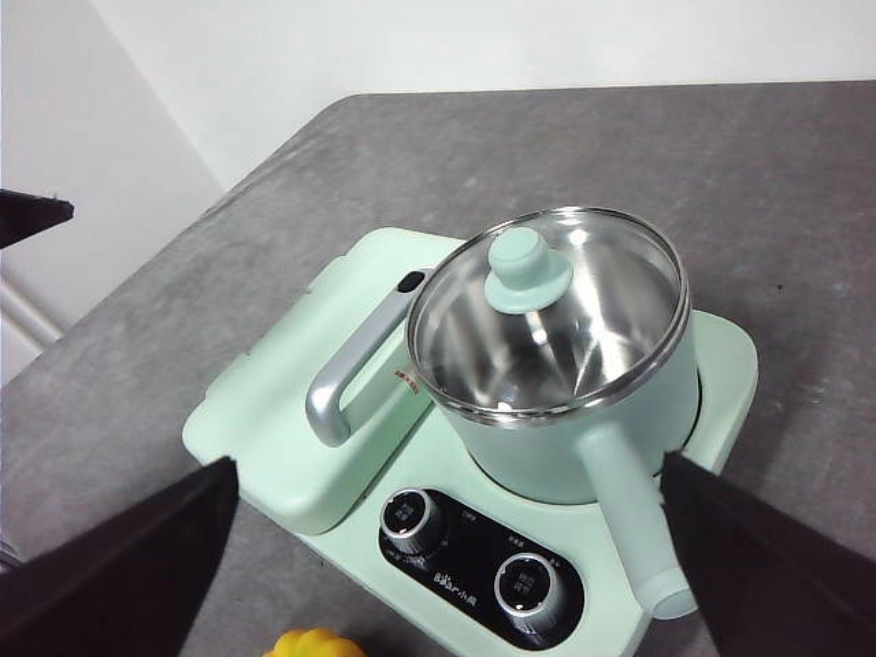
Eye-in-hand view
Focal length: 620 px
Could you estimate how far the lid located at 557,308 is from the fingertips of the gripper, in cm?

21.6 cm

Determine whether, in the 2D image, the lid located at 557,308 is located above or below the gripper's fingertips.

above

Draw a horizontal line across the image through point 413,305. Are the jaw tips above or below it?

below

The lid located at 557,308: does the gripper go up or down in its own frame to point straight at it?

down

